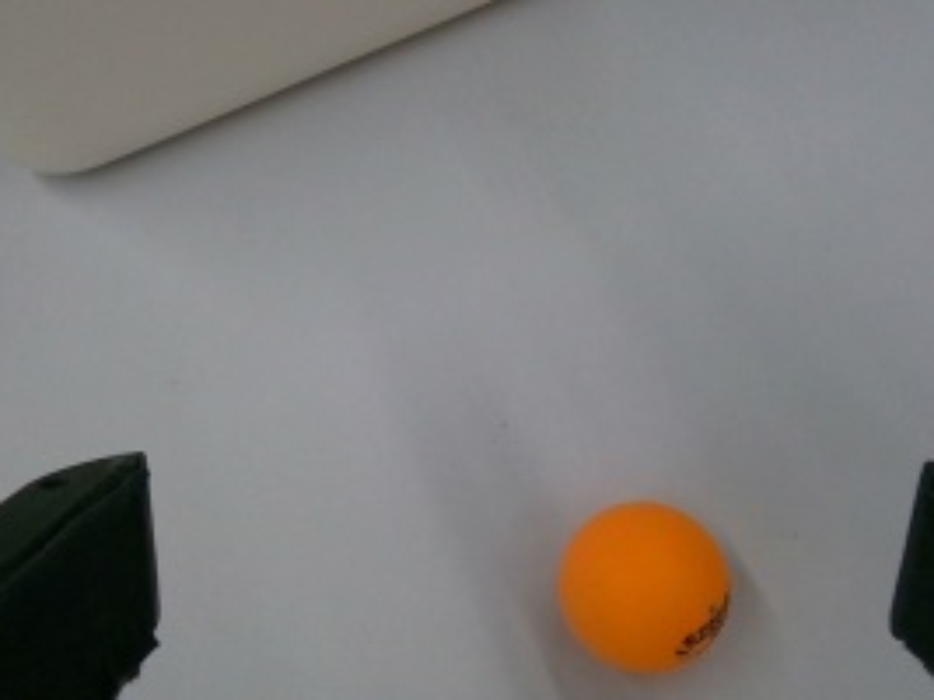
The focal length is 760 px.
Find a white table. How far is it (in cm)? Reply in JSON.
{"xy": [442, 316], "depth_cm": 24.0}
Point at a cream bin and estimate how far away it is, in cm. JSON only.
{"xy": [141, 68], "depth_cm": 23.8}
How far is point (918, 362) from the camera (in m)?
0.218
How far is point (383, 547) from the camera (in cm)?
21.3
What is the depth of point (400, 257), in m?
0.250
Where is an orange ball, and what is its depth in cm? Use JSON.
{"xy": [645, 586], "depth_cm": 16.7}
